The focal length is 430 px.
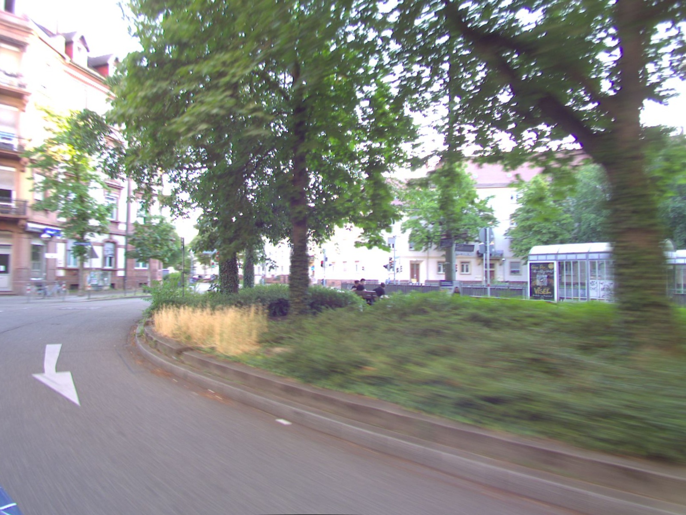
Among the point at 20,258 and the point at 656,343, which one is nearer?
the point at 656,343

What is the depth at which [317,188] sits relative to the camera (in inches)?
464

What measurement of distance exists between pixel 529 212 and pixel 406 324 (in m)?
39.2

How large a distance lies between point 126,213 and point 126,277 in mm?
5168

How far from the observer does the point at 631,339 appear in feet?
17.7

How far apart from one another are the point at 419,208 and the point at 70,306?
16872 millimetres

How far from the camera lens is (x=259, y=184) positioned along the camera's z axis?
1351 centimetres

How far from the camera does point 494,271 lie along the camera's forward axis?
5715 cm

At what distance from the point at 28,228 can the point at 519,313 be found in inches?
1107

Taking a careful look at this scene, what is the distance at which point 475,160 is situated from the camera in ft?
39.5

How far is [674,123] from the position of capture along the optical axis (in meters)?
5.52

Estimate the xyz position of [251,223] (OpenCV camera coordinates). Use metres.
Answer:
(-2.31, -0.83, 10.62)

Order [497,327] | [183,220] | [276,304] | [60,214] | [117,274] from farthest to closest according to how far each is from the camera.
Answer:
[117,274]
[60,214]
[183,220]
[276,304]
[497,327]

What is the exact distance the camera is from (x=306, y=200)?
943 centimetres

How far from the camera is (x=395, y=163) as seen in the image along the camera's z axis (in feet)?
40.5

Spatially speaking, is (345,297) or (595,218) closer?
(345,297)

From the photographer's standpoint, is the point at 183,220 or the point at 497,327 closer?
the point at 497,327

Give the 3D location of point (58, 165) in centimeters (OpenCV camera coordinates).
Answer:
(-1614, -509, 2315)

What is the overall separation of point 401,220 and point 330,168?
109 inches

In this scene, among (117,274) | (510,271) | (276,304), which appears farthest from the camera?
(510,271)

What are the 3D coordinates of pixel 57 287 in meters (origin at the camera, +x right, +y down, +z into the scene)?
(-16.15, 1.66, 23.08)

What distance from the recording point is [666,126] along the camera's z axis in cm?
568

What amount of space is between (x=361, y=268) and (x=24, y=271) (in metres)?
38.1
